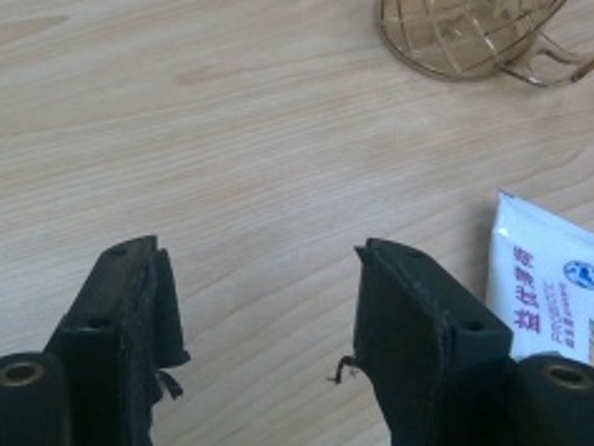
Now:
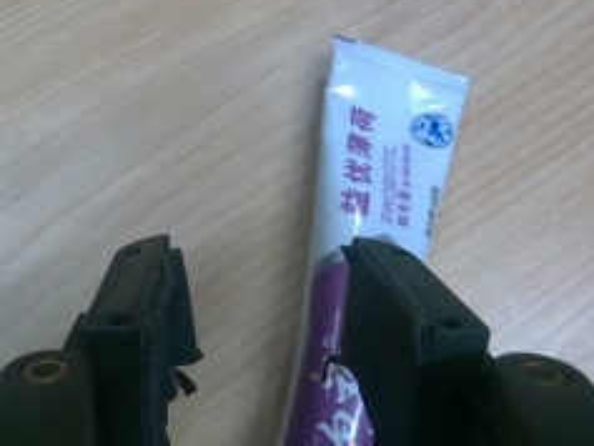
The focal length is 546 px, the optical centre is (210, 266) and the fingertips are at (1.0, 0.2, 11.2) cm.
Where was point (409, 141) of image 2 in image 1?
[564, 281]
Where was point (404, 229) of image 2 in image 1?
[571, 350]
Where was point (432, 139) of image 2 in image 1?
[583, 281]
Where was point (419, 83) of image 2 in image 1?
[566, 237]
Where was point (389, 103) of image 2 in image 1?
[544, 249]
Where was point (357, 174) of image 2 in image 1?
[526, 298]
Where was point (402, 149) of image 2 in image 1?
[559, 285]
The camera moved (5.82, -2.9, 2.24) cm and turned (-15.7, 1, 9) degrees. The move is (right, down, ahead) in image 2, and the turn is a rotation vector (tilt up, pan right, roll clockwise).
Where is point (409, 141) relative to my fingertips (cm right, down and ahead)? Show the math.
In image 1: (564, 281)
Lens distortion: small
Without the rotation = (564, 281) rotated by (15.7, -1, -9) degrees = (552, 72)
Parallax in x = 552 - 409 = 143 px
Pixels from centre = 552 - 210 = 342 px
Depth = (focal length * move right - pixels from centre * move ahead) / parallax = (546 * 5.82 - 342 * 2.24) / 143 = (3177.72 - 766.08) / 143 = 2411.64 / 143 = 16.9 cm
Right of the camera = (x - centre x) * depth / focal length = (409 - 210) * 16.9 / 546 = 6.2 cm
Down from the camera = (y - centre y) * depth / focal length = (141 - 266) * 16.9 / 546 = -3.9 cm
From the fingertips = (right, down, depth) - fingertips = (6.2, -3.9, 16.9) - (1.0, 0.2, 11.2) = (5.2, -4.1, 5.7) cm
Between the fingers? no
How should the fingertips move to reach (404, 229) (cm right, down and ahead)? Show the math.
In image 1: (571, 350)
Lens distortion: small
Without the rotation = (571, 350) rotated by (15.7, -1, -9) degrees = (558, 143)
Parallax in x = 558 - 404 = 154 px
Pixels from centre = 558 - 210 = 348 px
Depth = (focal length * move right - pixels from centre * move ahead) / parallax = (546 * 5.82 - 348 * 2.24) / 154 = (3177.72 - 779.52) / 154 = 2398.2 / 154 = 15.6 cm
Right of the camera = (x - centre x) * depth / focal length = (404 - 210) * 15.6 / 546 = 5.5 cm
Down from the camera = (y - centre y) * depth / focal length = (229 - 266) * 15.6 / 546 = -1.1 cm
From the fingertips = (right, down, depth) - fingertips = (5.5, -1.1, 15.6) - (1.0, 0.2, 11.2) = (4.5, -1.3, 4.4) cm
Between the fingers? no
